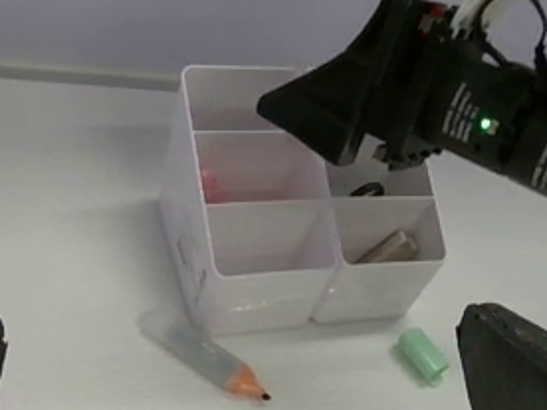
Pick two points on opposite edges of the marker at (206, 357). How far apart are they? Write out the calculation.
Real size ~ 10.6 cm
Edges: (145, 313), (264, 399)
Apparent size = sqrt((264 - 145)**2 + (399 - 313)**2) = 147 px
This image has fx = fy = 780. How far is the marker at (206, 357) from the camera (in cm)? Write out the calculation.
Distance = focal length * real size / apparent size = 780 * 10.6 / 147 = 56.2 cm
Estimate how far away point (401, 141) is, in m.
0.44
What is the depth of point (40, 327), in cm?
53.2
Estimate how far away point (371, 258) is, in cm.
61.7
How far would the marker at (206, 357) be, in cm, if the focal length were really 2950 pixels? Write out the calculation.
Distance = focal length * real size / apparent size = 2950 * 10.6 / 147 = 212.7 cm
